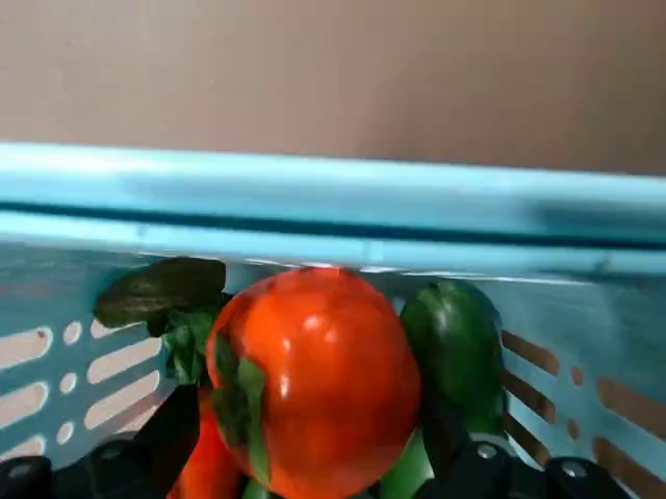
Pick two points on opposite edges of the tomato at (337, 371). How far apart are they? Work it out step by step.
Real size ≈ 5.5 cm
Edges: (261, 411), (406, 337)
Size in pixels = √((406 − 261)² + (411 − 337)²) = 163 px
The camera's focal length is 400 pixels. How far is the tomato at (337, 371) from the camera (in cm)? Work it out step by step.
Depth = focal length × real size ÷ size in pixels = 400 × 5.5 ÷ 163 = 13.5 cm
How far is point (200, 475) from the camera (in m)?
0.162
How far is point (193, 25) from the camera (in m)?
0.200
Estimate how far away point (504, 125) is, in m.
0.195
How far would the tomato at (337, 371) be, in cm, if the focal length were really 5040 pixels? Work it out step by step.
Depth = focal length × real size ÷ size in pixels = 5040 × 5.5 ÷ 163 = 170.1 cm
